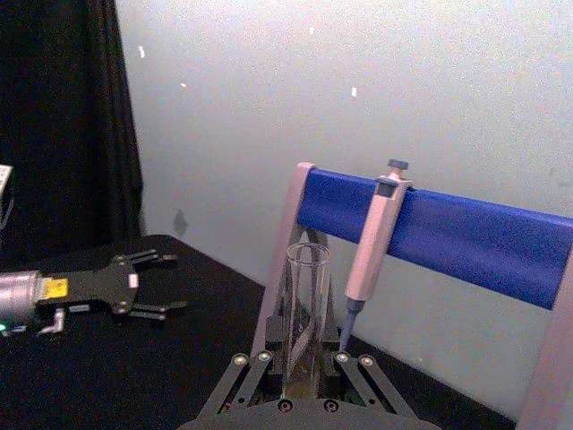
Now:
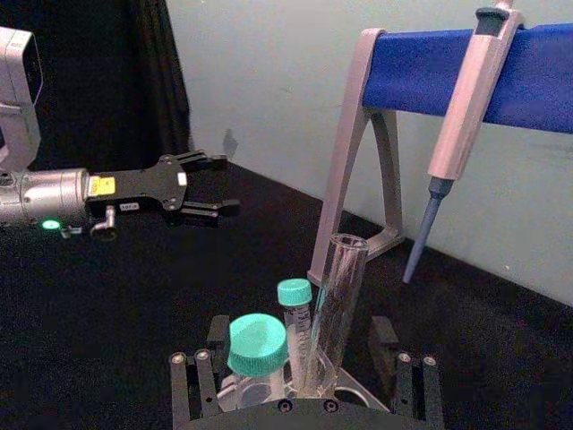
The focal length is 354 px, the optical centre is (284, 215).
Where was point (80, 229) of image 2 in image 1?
[23, 328]
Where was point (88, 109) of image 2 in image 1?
[38, 183]
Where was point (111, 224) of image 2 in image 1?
[60, 328]
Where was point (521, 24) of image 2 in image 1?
[409, 187]
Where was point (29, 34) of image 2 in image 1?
[7, 170]
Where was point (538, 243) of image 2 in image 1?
[442, 340]
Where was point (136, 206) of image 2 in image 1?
[86, 308]
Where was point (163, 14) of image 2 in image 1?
[125, 101]
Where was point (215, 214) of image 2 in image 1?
[162, 317]
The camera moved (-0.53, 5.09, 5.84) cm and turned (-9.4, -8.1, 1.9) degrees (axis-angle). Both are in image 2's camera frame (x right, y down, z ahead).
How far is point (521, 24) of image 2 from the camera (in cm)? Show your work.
Same point in image 1: (409, 187)
Lens distortion: small
Without the rotation = (409, 187) rotated by (9.4, 8.1, -1.9) degrees = (471, 118)
Parallax in y = 118 - 24 = 94 px
Pixels from centre = 118 - 215 = -97 px
Depth = (focal length * move down - pixels from centre * move ahead) / parallax = (354 * 5.09 - (-97) * 5.84) / 94 = (1801.86 - (-566.48)) / 94 = 2368.34 / 94 = 25.2 cm
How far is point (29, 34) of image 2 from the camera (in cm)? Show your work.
Same point in image 1: (7, 170)
Lens distortion: small
Without the rotation = (7, 170) rotated by (9.4, 8.1, -1.9) degrees = (71, 124)
Parallax in y = 124 - 34 = 90 px
Pixels from centre = 124 - 215 = -91 px
Depth = (focal length * move down - pixels from centre * move ahead) / parallax = (354 * 5.09 - (-91) * 5.84) / 90 = (1801.86 - (-531.44)) / 90 = 2333.3 / 90 = 25.9 cm
